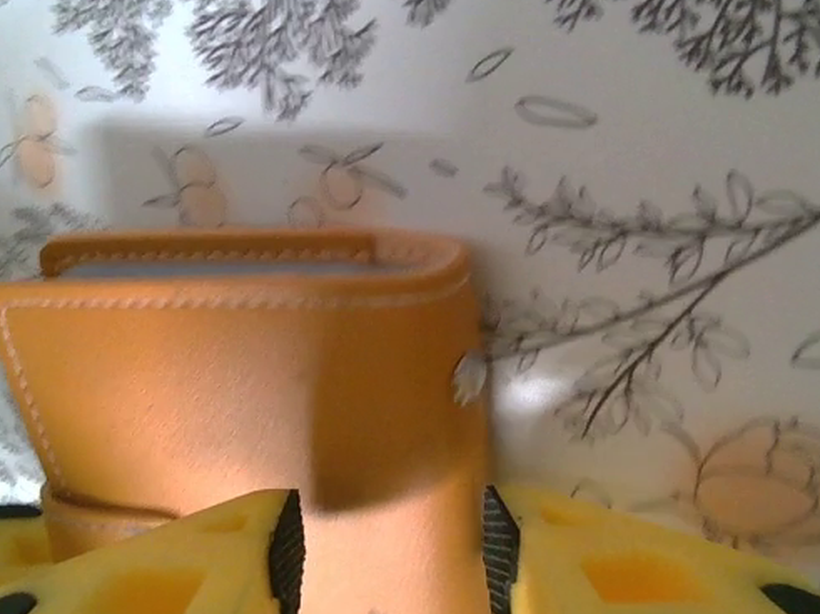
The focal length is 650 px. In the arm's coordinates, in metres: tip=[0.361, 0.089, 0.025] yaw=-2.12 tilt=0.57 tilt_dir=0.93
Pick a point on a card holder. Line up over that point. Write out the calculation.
Card holder: at (231, 352)
Going straight down, the gripper lands at: (393, 516)
Error right in the picture ≈ -0.021 m
Error up in the picture ≈ 0.023 m
Picture right, in the arm's axes = (cos(yaw), sin(yaw)) = (cos(-2.12), sin(-2.12)) = (-0.522, -0.853)
Picture up, in the arm's axes = (-sin(yaw), cos(yaw)) = (0.853, -0.522)
Move = error right × picture right + error up × picture up = -0.021 × (-0.522, -0.853) + 0.023 × (0.853, -0.522) = (0.031, 0.006) m
Target = tip + move = (0.361, 0.089) + (0.031, 0.006) = (0.392, 0.095) m
Distance to move = √(0.031² + 0.006²) = 0.032 m
Lined up before moving (within 0.02 m)? 0.032 ≥ 0.02, so no
